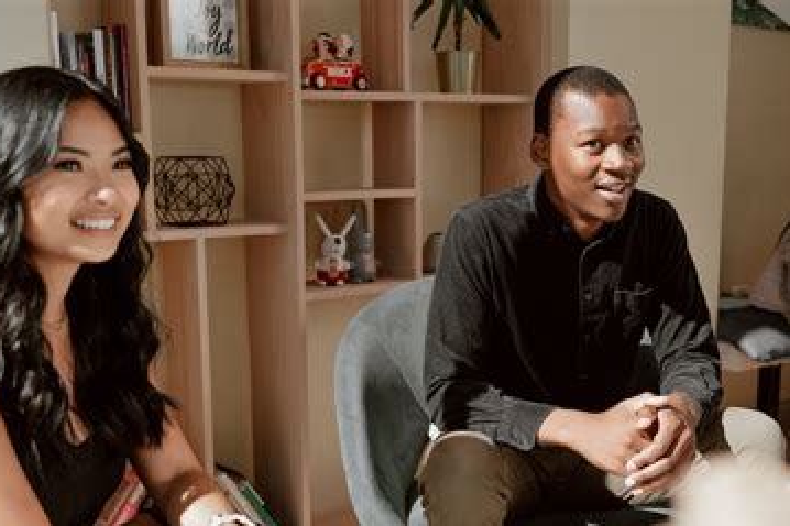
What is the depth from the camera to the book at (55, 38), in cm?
212.9
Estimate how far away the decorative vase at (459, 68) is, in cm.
283.8
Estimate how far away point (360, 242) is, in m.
2.74
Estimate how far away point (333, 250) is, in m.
2.69
